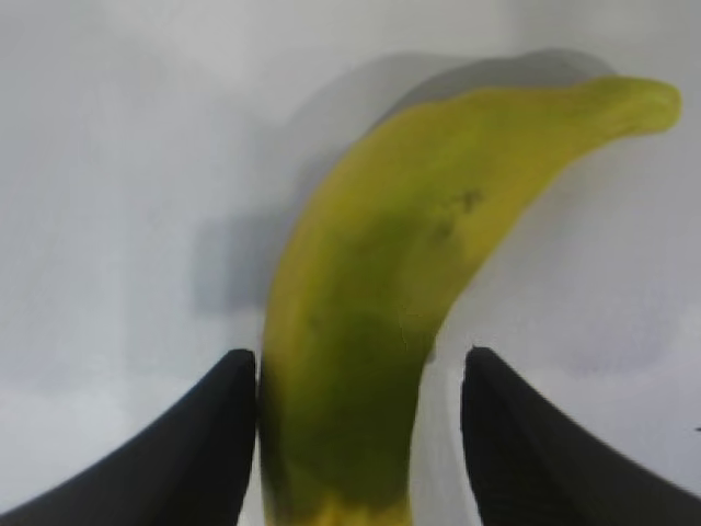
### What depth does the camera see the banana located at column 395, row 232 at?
9.3 cm

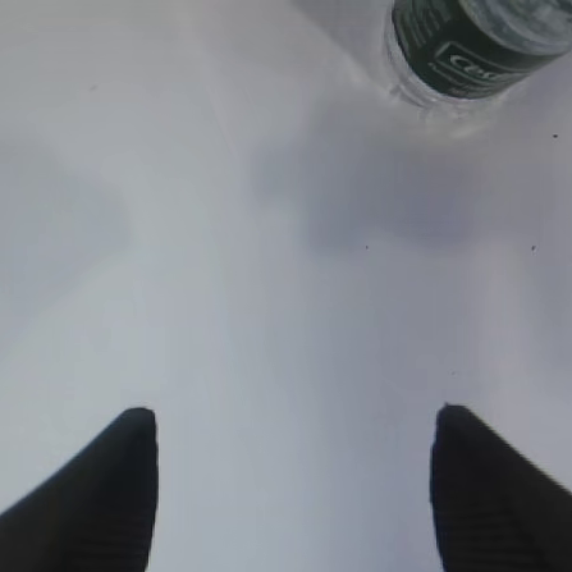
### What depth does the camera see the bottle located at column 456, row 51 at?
21.4 cm

